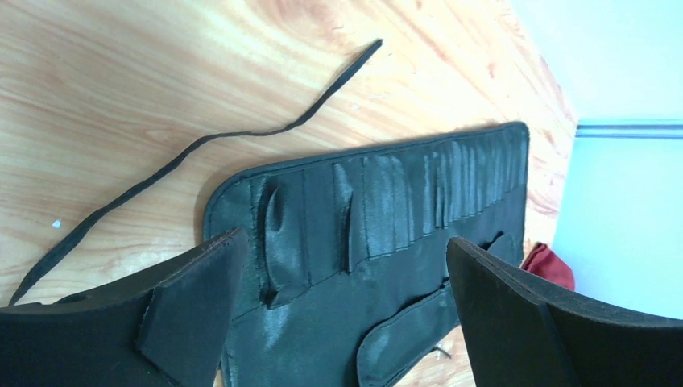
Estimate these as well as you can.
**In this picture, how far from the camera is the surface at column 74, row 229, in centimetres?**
Close to 14.6 cm.

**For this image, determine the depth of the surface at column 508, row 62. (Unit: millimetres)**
Estimated at 412 mm.

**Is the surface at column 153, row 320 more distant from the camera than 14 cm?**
No.

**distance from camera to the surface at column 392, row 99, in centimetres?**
About 27.6 cm.

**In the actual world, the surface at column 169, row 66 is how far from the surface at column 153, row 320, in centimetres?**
I'd say 12.9 cm.

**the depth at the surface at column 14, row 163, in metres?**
0.130 m, roughly.

